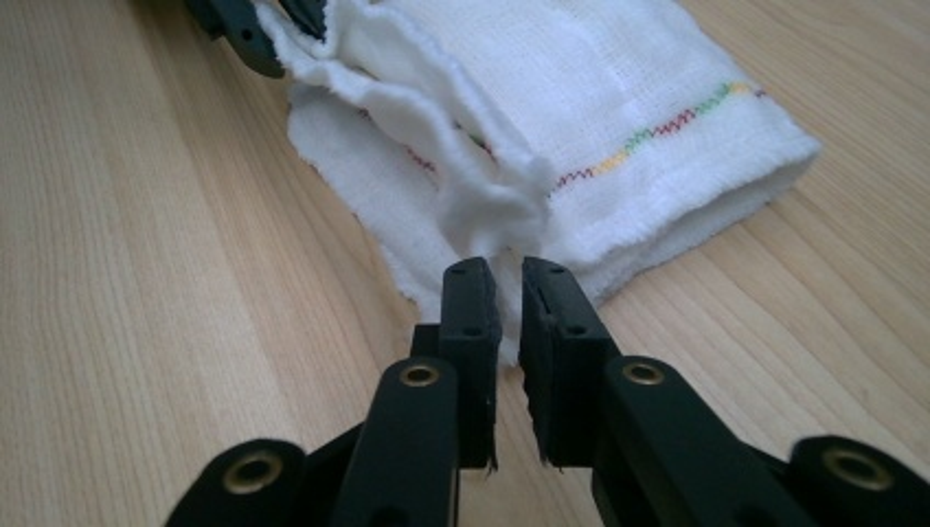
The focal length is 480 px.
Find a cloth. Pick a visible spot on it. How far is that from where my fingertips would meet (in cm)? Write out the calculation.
Where the fingertips would meet: pixel (501, 300), depth ≈ 11.2 cm
Cloth: pixel (547, 128), depth ≈ 14.1 cm
Ahead = object depth - fingertip depth = 14.1 - 11.2 = 2.9 cm
Right of the fingertips ≈ 1.6 cm
Down from the fingertips ≈ -4.9 cm
Distance = √(ahead² + right² + down²) = √(2.9² + 1.6² + (-4.9)²) = 5.9 cm
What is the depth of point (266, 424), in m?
0.13
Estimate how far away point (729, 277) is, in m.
0.15
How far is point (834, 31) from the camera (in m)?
0.21
